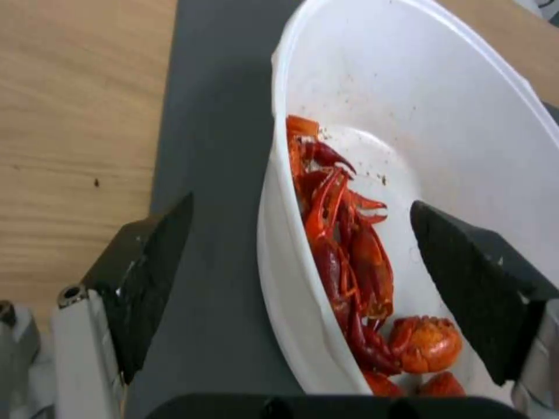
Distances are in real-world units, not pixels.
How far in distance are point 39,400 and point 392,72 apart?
24.3 cm

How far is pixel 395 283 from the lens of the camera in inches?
8.55

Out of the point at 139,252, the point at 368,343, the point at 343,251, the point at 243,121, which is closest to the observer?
the point at 139,252

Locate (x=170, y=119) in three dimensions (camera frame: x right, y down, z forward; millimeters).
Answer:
(-79, -49, 205)

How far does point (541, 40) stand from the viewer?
57.9cm

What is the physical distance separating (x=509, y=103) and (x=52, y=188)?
31.3cm

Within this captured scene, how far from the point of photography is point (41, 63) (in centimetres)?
18.9

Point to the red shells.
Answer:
[349, 256]

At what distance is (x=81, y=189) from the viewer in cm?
17.0

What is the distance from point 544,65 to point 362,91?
0.54 meters

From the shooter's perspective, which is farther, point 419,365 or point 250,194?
point 250,194

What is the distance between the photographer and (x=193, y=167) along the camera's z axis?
19.8 centimetres

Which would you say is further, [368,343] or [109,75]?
[109,75]

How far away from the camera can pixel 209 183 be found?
198 millimetres

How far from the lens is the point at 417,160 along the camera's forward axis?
255 mm

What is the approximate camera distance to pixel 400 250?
0.752 ft

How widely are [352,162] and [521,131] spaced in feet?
0.40

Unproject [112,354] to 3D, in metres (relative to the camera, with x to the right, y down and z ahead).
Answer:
(-0.044, 0.028, 0.073)
